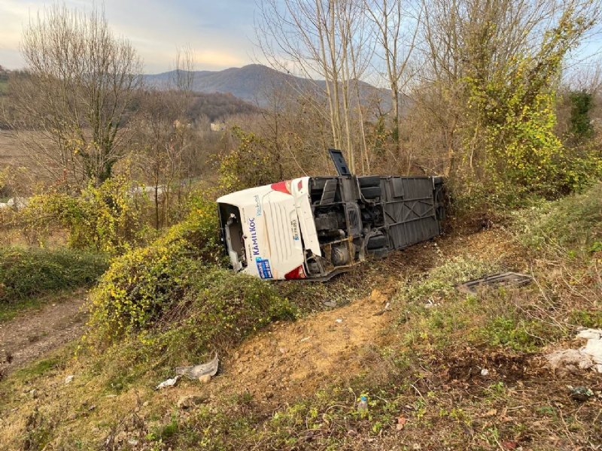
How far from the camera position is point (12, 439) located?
3.83 meters

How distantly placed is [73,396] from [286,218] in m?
4.18

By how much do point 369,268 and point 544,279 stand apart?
3262 millimetres

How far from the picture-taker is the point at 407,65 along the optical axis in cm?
1430

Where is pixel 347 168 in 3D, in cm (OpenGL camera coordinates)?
(96, 118, -739)

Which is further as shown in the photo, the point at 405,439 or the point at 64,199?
the point at 64,199

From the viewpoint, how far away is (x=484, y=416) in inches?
98.7

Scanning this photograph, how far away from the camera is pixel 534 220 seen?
6992 millimetres

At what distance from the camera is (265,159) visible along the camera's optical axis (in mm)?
12109

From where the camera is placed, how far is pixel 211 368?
4.70m

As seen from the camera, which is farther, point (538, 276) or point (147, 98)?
point (147, 98)

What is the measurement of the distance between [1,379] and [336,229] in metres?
6.16

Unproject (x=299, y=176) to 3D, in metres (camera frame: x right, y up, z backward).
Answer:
(-0.04, 1.80, -13.05)

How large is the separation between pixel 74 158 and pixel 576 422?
17.8 m

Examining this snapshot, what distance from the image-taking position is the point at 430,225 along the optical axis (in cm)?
930

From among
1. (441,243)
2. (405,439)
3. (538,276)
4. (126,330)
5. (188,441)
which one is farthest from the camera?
(441,243)

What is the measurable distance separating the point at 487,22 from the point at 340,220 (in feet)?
24.6

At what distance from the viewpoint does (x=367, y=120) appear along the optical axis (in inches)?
586

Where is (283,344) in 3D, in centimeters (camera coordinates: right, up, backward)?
(-25, -166, -497)

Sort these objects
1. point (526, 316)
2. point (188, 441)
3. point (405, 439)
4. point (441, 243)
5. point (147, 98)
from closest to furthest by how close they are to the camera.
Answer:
1. point (405, 439)
2. point (188, 441)
3. point (526, 316)
4. point (441, 243)
5. point (147, 98)

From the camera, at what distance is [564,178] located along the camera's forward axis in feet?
29.5

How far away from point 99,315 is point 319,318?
360 cm

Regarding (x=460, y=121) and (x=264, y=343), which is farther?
(x=460, y=121)
